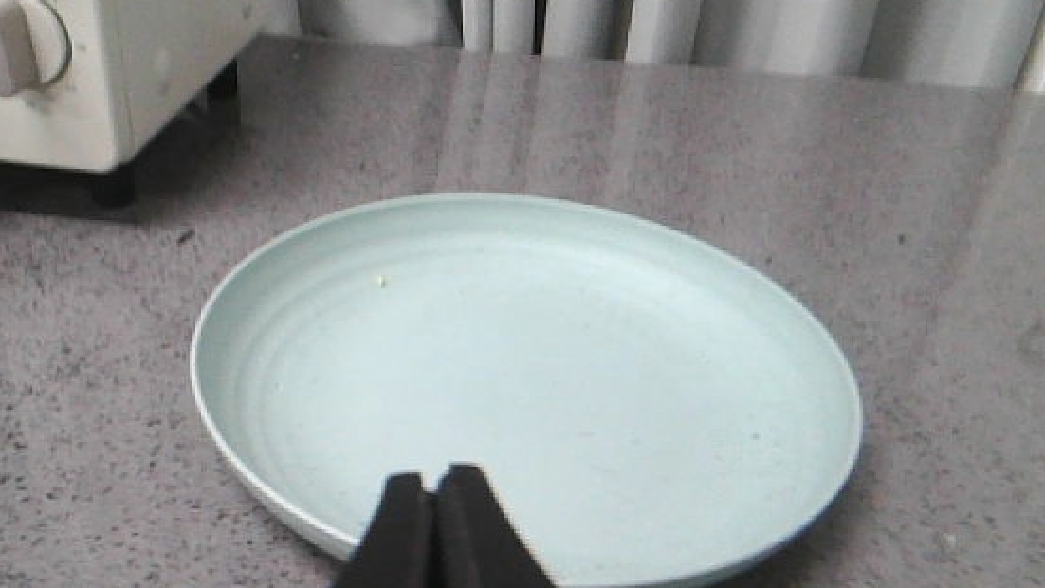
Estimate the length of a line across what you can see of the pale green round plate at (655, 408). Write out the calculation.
True span ≈ 19.0 cm
Edges: (198, 324), (851, 463)
Span in pixels = √((851 − 198)² + (463 − 324)²) = 668 px
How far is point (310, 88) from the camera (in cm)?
54.9
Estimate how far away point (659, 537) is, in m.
0.250
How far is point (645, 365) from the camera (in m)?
0.318
